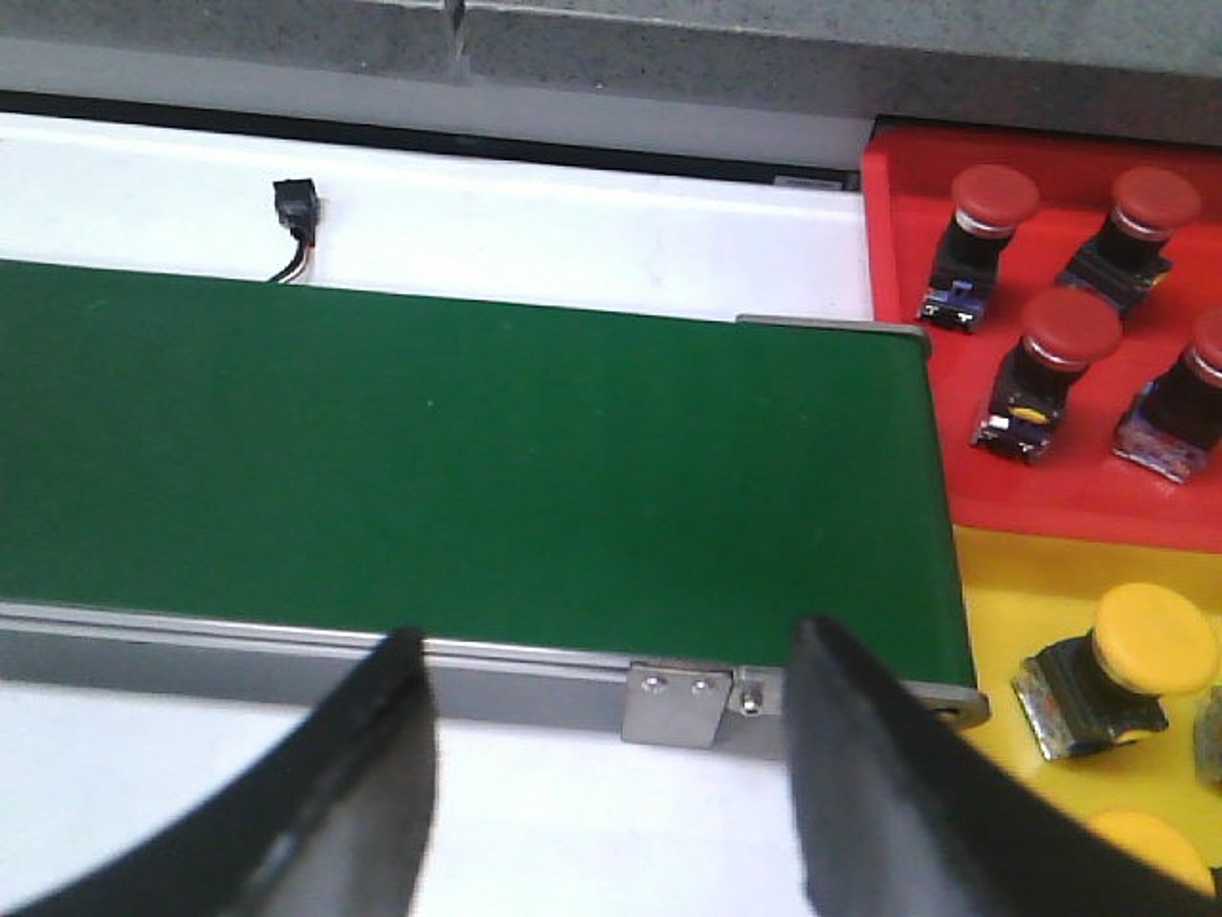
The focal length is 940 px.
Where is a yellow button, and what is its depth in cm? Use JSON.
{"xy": [1156, 644], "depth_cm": 29.3}
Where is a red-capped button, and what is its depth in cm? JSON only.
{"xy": [995, 195], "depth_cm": 41.7}
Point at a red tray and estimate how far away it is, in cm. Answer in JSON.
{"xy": [1083, 491], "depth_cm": 41.6}
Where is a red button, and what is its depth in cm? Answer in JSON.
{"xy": [1072, 323], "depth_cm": 37.4}
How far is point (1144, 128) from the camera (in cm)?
47.6
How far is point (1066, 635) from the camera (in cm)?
37.7
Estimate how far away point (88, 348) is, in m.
0.361
